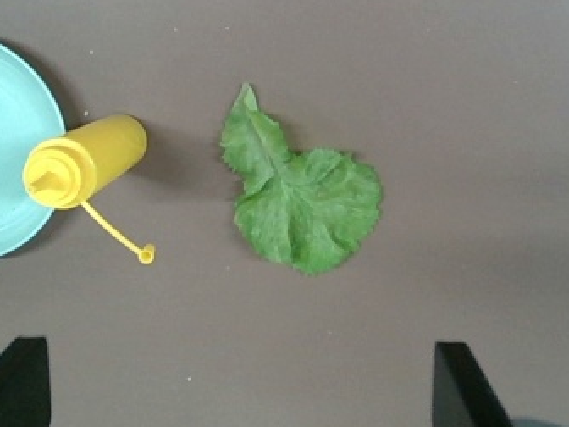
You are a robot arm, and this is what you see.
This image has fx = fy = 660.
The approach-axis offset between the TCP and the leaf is 38.8 cm.
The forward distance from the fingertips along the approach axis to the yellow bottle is 25.2 cm.
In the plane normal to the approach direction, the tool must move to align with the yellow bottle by 12.6 cm left and 0.0 cm up.
